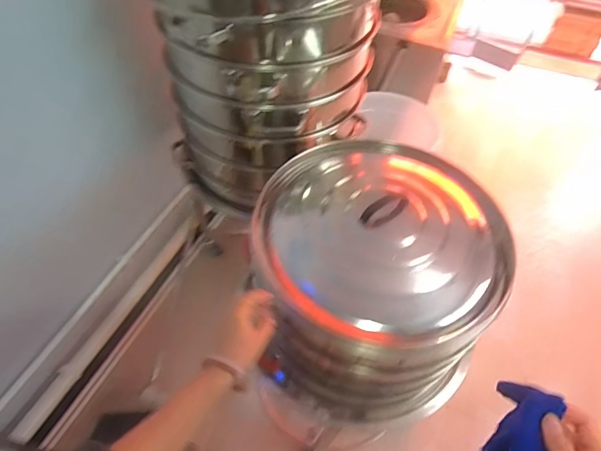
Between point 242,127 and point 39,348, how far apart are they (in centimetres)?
75.5

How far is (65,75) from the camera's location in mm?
724

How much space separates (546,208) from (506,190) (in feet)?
0.689

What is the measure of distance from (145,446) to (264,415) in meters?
0.881

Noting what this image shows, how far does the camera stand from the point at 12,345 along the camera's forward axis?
2.947 ft

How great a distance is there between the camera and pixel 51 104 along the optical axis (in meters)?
0.701

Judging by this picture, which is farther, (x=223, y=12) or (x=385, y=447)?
(x=385, y=447)

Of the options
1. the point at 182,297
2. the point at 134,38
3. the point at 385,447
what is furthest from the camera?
the point at 182,297

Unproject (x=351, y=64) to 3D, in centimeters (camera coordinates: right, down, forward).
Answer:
(11.7, -36.9, 90.3)

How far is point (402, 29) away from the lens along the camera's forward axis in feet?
5.756

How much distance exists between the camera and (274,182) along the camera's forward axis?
76.1 cm

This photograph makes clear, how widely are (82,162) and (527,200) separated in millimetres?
2036

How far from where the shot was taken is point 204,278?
147.8 centimetres

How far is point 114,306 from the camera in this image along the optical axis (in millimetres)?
1202

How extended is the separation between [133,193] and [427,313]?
0.839m

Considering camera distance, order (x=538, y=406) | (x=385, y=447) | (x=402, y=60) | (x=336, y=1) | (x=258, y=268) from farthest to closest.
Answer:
(x=402, y=60) → (x=385, y=447) → (x=336, y=1) → (x=258, y=268) → (x=538, y=406)

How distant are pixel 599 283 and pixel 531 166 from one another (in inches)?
34.80

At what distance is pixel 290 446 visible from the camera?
119.7 centimetres

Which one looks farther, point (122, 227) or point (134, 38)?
point (122, 227)

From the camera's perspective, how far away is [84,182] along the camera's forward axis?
2.896 ft

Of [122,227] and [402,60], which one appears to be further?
[402,60]

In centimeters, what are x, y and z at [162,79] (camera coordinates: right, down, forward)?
(-34.4, -36.6, 98.4)

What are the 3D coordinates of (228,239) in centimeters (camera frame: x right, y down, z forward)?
(-27.6, 5.4, 152.3)
